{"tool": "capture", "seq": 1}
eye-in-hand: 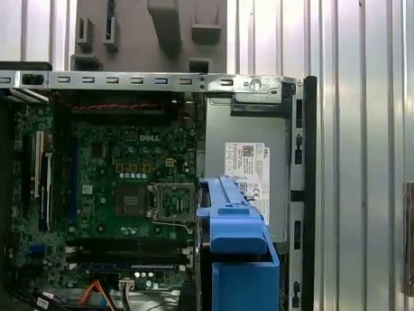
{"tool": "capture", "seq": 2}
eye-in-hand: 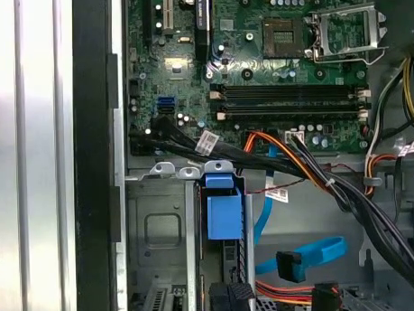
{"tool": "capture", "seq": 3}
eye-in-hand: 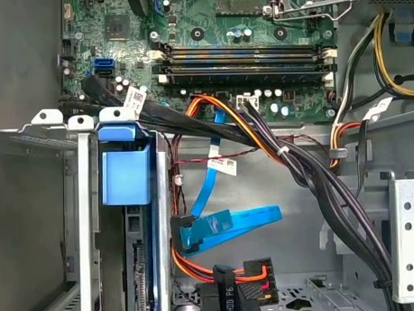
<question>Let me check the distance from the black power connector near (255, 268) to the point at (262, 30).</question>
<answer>~8.7 inches</answer>
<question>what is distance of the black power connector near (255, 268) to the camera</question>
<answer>Depth: 7.5 inches.</answer>
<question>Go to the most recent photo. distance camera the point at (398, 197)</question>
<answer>It's about 6.9 inches away.</answer>
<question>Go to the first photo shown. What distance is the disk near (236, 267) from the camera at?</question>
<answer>The depth is 4.3 inches.</answer>
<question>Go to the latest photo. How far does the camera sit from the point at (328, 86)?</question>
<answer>Approximately 12.8 inches.</answer>
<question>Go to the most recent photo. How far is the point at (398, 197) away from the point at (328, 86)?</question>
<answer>Around 6.8 inches, point to point.</answer>
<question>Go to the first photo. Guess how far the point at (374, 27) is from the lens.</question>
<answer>The camera is 20.3 inches from the point at (374, 27).</answer>
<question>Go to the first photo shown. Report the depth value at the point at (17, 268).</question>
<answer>Looks like 18.0 inches.</answer>
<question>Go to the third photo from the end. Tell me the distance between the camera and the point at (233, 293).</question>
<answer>Roughly 4.3 inches from the viewpoint.</answer>
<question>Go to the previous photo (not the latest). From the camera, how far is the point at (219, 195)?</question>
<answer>8.7 inches, roughly.</answer>
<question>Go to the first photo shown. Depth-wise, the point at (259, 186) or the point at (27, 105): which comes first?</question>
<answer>It's the point at (259, 186).</answer>
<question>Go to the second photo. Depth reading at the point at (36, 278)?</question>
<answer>14.4 inches, roughly.</answer>
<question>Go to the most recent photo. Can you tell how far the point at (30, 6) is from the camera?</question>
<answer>Close to 9.6 inches.</answer>
